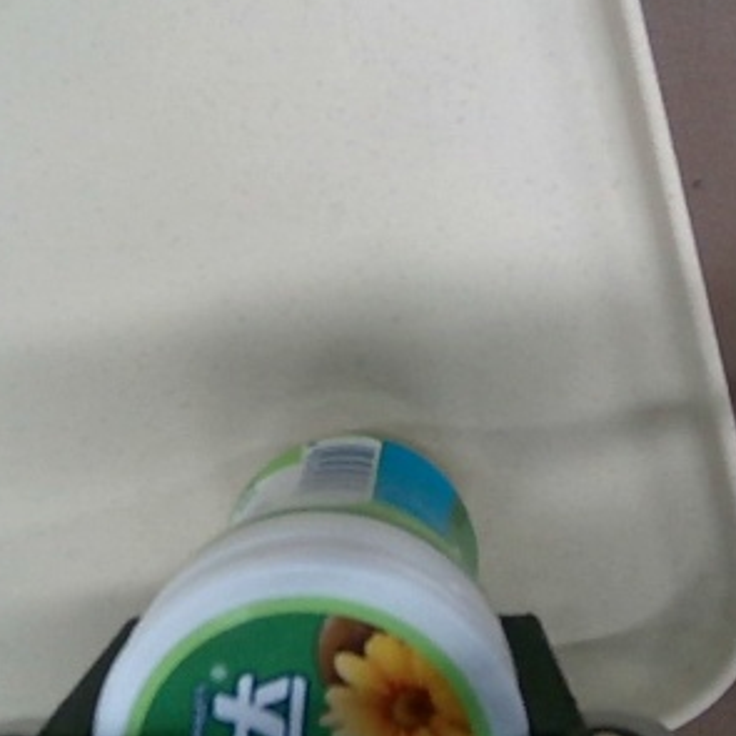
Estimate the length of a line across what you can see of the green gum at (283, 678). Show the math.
True size ≈ 5.0 cm
Edge pixels: (108, 678), (515, 678)
Size in pixels = 515 - 108 = 407 px
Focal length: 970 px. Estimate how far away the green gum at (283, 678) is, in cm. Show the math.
Depth = focal length · true size / size in pixels = 970 · 5.0 / 407 = 11.9 cm
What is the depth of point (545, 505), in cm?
20.1
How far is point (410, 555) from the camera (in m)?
0.127
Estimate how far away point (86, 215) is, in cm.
20.1
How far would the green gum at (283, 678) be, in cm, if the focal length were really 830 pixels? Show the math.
Depth = focal length · true size / size in pixels = 830 · 5.0 / 407 = 10.2 cm
